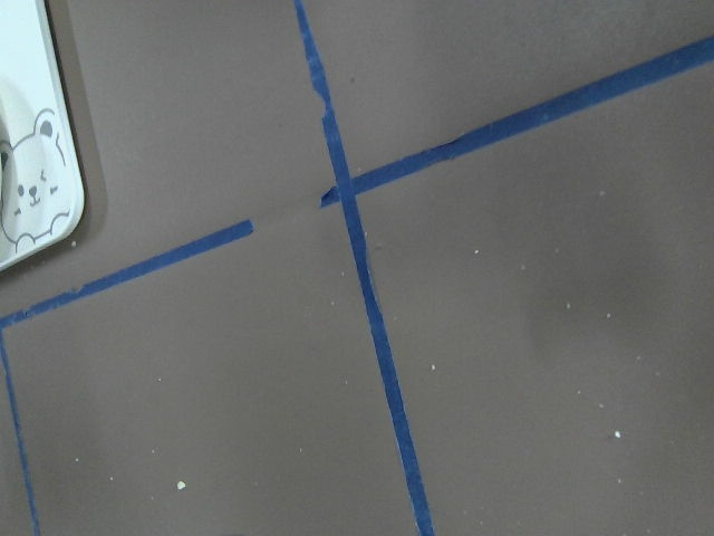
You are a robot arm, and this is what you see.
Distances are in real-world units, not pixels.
Could you work out the distance between the spot at (65, 308) and the spot at (521, 254)?
=> 374 mm
Check whether the distance from the camera to the spot at (321, 405) is below 700 mm. Write 1 for yes and 0 for no.
=> 1
Which is closer: the spot at (15, 426), the spot at (530, 279)?
=> The spot at (530, 279)
The spot at (521, 254): more than 130 mm from the lens or not? Write 1 for yes and 0 for no.
=> 1
is the spot at (339, 401) nearer to camera compared to the spot at (65, 308)
Write 1 for yes and 0 for no.
=> 1
From this vantage point, how far off is the spot at (201, 264)?
=> 354 mm
Please determine how far apart the spot at (339, 401) and the spot at (15, 426) are.
=> 361 mm
